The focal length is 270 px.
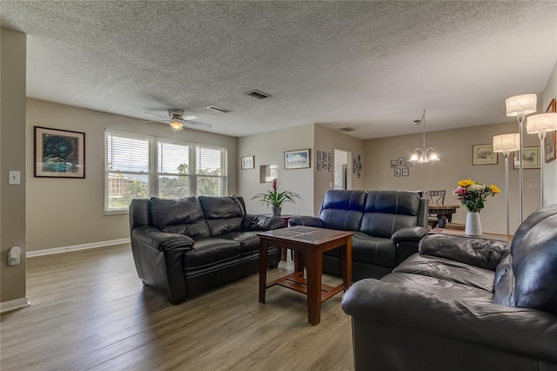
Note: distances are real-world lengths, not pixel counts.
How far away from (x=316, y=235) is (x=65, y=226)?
443cm

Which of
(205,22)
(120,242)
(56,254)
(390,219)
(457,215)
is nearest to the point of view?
(205,22)

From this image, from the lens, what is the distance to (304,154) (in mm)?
5914

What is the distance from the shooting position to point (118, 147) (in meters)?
5.20

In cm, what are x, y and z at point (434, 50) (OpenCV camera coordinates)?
(156, -134, 264)

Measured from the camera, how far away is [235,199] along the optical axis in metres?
4.03

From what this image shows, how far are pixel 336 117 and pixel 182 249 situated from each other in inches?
156

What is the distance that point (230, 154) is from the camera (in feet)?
23.7

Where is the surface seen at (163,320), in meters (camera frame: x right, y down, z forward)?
(-0.96, 1.12, 2.20)

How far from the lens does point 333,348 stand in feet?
6.02

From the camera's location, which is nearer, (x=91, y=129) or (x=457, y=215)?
(x=91, y=129)

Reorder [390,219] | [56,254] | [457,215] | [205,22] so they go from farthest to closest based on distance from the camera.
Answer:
[457,215], [56,254], [390,219], [205,22]

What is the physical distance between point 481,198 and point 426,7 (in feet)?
5.65

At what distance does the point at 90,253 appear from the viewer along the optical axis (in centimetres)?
434

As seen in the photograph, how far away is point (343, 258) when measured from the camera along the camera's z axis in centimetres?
271

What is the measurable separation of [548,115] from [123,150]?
249 inches

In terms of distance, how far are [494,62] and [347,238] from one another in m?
2.50

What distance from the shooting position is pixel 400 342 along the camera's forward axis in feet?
3.84

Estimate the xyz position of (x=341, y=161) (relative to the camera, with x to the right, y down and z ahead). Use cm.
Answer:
(180, -68, 756)

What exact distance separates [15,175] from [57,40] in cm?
132

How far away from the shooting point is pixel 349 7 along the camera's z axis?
199cm

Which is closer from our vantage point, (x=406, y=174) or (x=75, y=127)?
(x=75, y=127)

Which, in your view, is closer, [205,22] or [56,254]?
[205,22]
